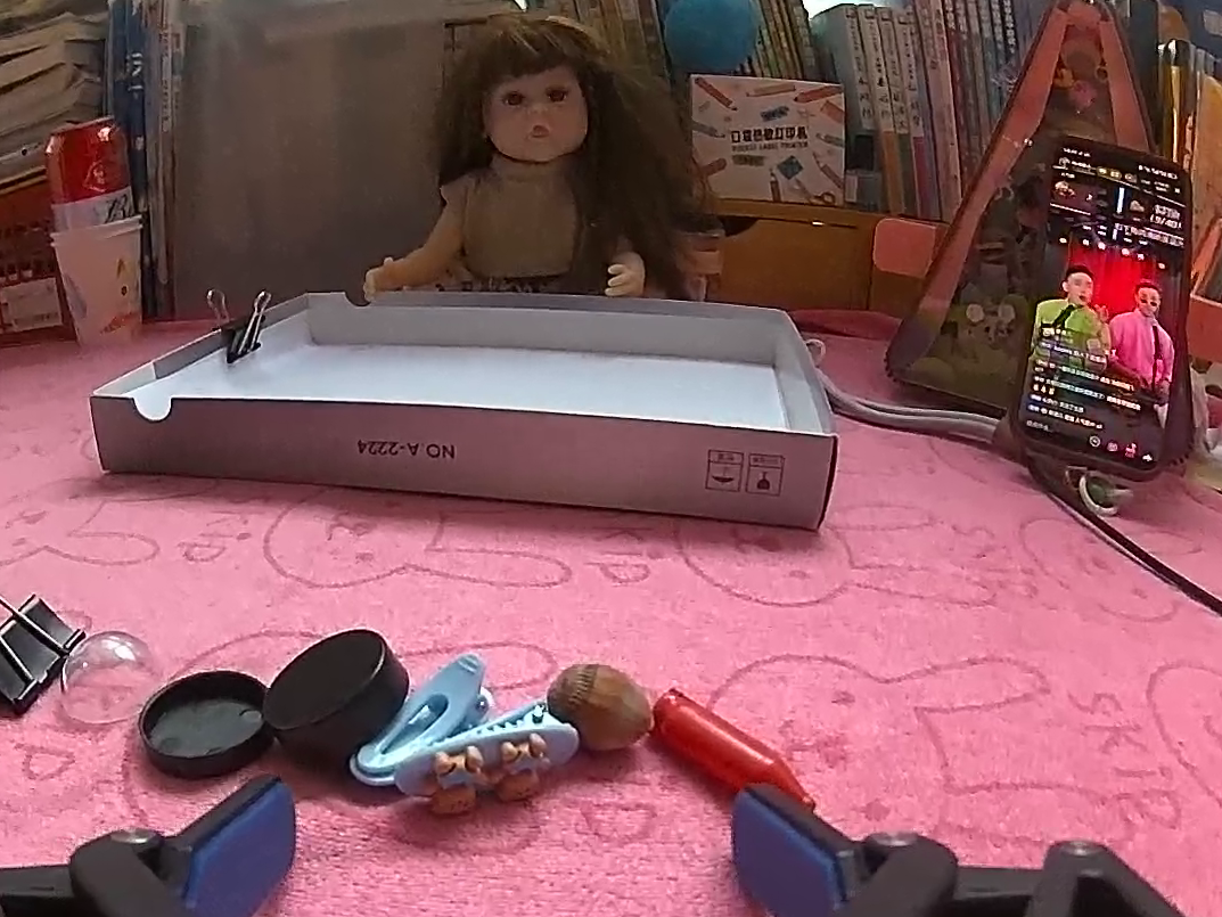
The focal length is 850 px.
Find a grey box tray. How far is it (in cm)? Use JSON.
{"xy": [462, 455], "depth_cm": 30.3}
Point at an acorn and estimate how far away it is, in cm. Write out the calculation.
Pixel: (601, 704)
Edge pixels: (568, 667), (637, 742)
Apparent size = sqrt((637 - 568)**2 + (742 - 667)**2) = 102 px
True size ~ 2.2 cm
Distance = focal length * true size / apparent size = 850 * 2.2 / 102 = 18.3 cm
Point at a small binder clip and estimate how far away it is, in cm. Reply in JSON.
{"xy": [240, 325], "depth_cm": 44.7}
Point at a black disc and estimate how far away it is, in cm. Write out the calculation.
Pixel: (336, 698)
Edge pixels: (288, 753), (384, 639)
Apparent size = sqrt((384 - 288)**2 + (753 - 639)**2) = 149 px
True size ~ 3.4 cm
Distance = focal length * true size / apparent size = 850 * 3.4 / 149 = 19.4 cm
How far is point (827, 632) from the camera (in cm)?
23.4
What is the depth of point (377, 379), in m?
0.451
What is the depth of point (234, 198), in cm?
61.5
